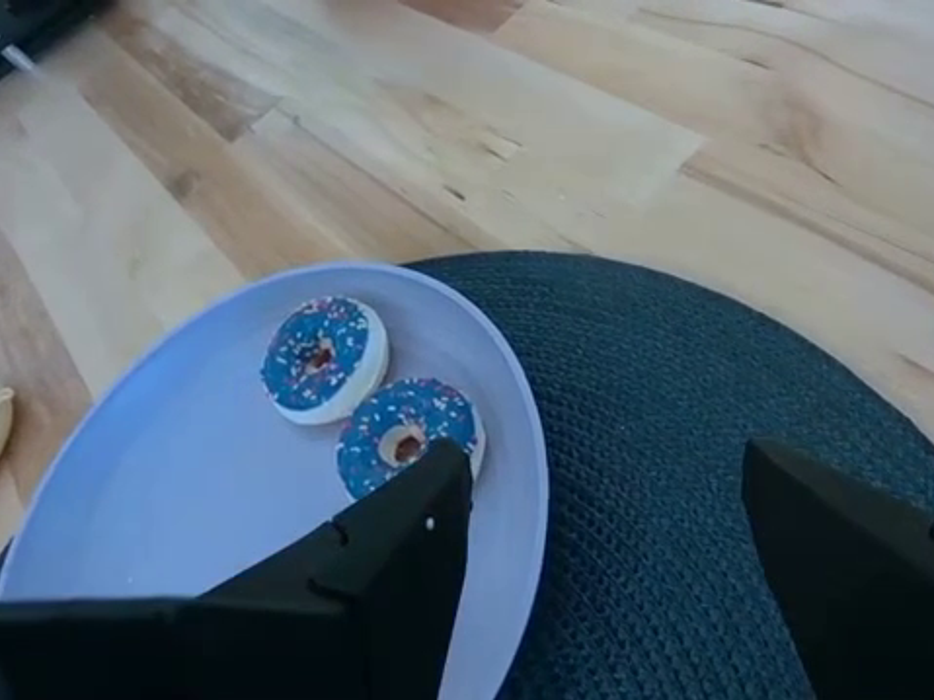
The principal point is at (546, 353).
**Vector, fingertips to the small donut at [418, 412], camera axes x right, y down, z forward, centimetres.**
-5.3, 0.1, 9.7

